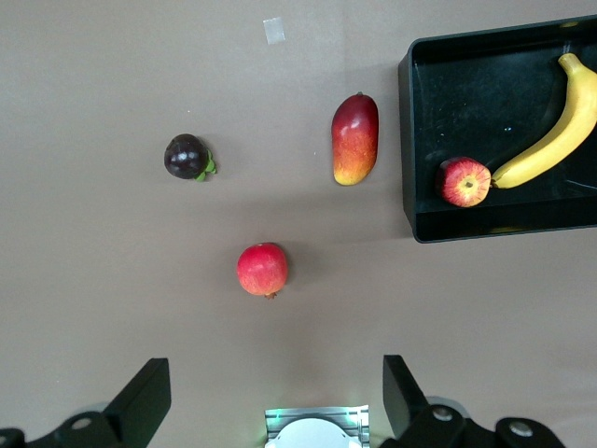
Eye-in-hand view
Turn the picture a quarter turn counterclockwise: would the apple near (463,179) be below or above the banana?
Below

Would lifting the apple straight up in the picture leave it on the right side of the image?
Yes

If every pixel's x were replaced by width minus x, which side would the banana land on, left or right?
Left

